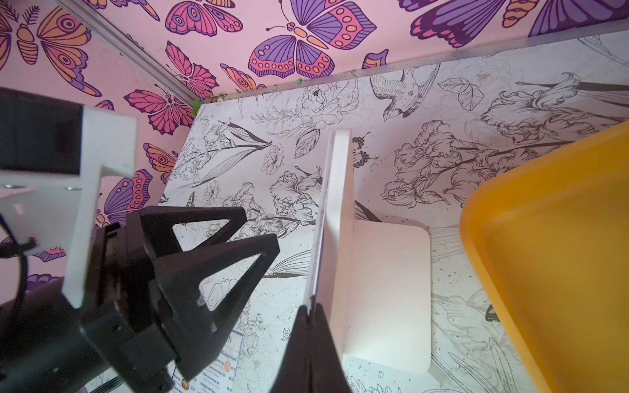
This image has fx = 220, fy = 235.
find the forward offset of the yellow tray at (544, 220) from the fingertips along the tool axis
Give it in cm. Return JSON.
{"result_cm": 13.0}
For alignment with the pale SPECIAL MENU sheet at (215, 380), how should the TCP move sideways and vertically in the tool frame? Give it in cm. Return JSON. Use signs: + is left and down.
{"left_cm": 14.9, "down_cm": 31.4}
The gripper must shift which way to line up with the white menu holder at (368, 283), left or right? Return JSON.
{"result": "right"}
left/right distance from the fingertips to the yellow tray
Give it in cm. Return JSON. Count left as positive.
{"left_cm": -24.0}
